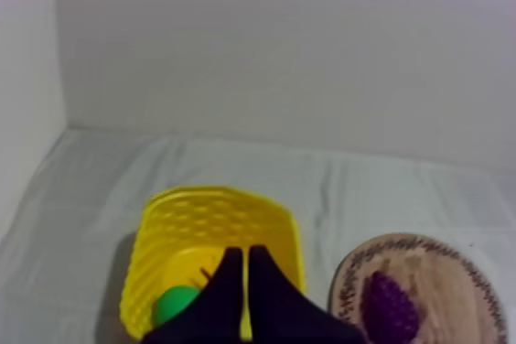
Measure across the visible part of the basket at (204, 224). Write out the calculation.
Actual size ≈ 21.2 cm
Opposite edges: (127, 271), (297, 223)
Size in pixels = √((297 − 127)² + (271 − 223)²) = 177 px
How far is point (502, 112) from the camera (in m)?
0.664
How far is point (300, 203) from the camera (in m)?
0.619
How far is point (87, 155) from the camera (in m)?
0.674
